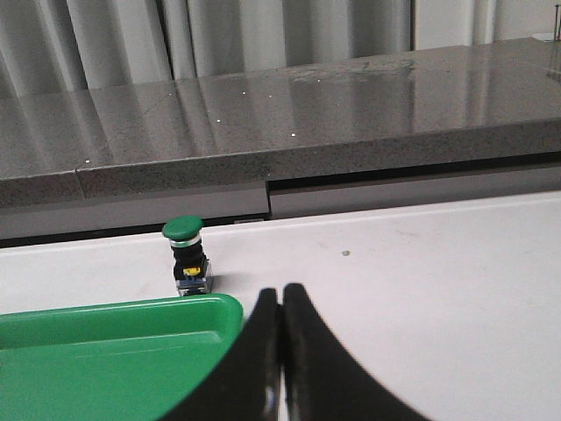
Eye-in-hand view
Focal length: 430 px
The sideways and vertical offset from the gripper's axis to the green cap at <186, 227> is 4 in left and 4 in down.
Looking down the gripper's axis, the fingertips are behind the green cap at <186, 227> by 11 in.
